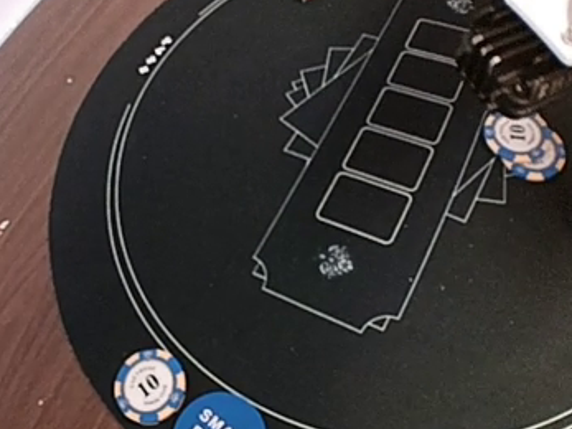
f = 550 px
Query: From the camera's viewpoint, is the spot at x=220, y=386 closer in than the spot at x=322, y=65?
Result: yes
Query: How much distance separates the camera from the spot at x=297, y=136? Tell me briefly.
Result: Maybe 34.2 cm.
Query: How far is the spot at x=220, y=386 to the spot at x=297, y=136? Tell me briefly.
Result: Looks like 15.8 cm.
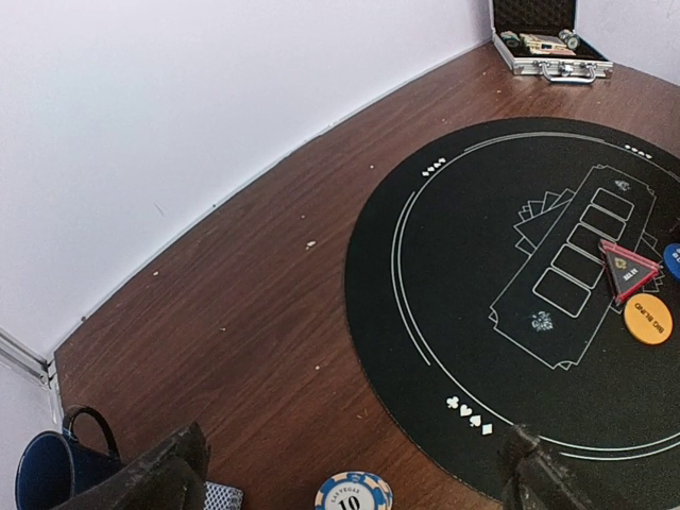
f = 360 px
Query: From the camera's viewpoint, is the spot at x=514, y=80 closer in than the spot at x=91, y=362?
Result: no
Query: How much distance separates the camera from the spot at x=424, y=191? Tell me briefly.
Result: Maybe 38.6 cm.
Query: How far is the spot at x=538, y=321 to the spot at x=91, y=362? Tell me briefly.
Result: Looks like 47.7 cm.
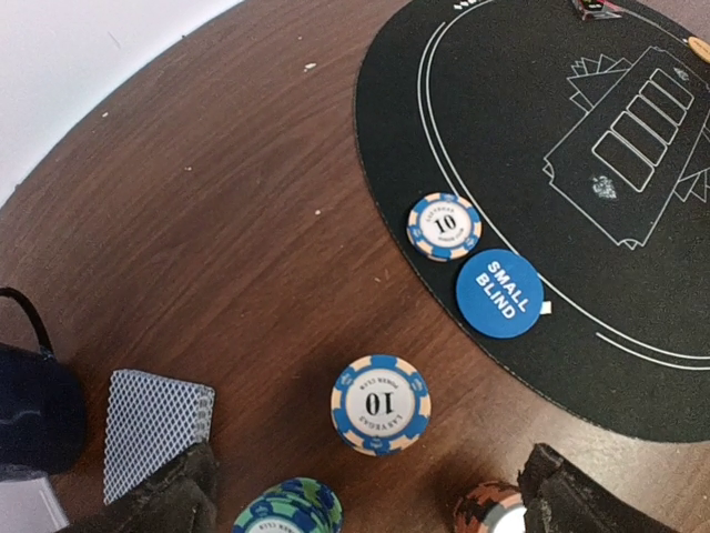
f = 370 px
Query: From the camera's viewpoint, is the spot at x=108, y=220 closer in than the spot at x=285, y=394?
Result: no
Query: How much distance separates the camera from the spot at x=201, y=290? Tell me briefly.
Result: Maybe 21.1 cm.
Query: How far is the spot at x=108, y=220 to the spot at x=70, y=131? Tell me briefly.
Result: Looks like 16.6 cm.
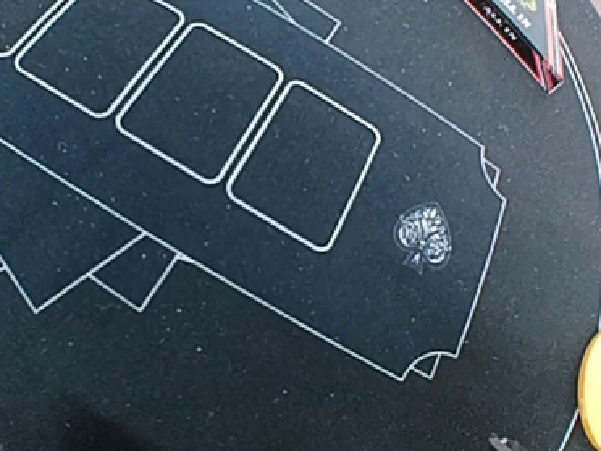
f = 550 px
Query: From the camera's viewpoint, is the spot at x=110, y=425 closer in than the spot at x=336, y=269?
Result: yes
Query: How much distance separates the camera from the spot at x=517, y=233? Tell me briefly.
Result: Maybe 17.8 cm.
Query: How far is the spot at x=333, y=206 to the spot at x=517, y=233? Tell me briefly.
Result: Looks like 6.9 cm.
